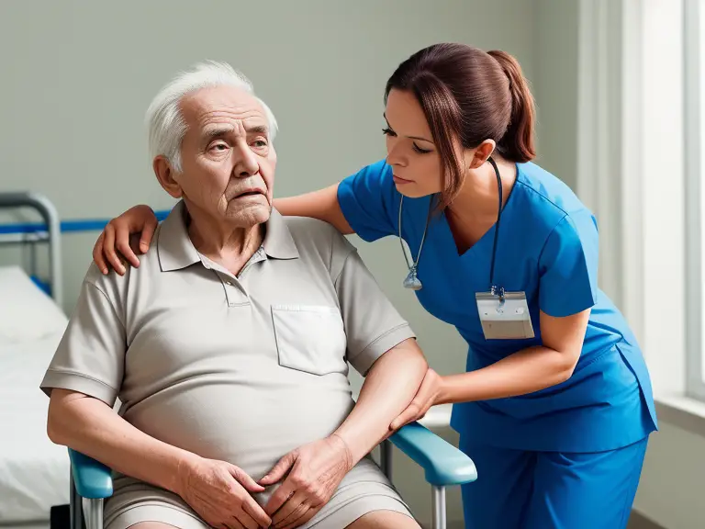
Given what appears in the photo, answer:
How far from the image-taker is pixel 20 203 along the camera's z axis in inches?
143

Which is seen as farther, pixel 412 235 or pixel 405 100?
pixel 412 235

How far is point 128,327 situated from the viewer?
5.48ft

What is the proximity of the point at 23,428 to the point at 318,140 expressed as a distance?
2.14 metres

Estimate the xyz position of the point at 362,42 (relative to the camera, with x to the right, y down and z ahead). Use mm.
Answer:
(44, -1016, 3914)

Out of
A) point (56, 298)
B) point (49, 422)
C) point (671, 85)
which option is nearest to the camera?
point (49, 422)

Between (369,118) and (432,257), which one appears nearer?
(432,257)

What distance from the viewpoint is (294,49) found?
387 centimetres

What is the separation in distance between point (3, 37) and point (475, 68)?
269cm

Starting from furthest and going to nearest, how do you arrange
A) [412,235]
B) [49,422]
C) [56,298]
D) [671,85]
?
[56,298] → [671,85] → [412,235] → [49,422]

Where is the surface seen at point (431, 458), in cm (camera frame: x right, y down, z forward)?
(14, 34, 150)

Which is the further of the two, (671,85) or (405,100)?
(671,85)

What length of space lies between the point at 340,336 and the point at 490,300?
1.07ft

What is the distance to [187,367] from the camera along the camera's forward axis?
5.44 ft

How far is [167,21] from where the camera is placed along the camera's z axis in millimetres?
3742

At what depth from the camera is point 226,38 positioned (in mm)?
3801

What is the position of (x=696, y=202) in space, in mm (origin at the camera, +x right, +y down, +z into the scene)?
(1154, -208, 2865)

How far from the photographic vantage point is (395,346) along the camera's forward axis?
1787mm

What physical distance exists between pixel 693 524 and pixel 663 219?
989 millimetres

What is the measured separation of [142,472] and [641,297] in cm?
193

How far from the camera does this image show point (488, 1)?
13.1 feet

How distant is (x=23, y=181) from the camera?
3688mm

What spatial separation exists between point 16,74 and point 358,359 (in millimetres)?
2549
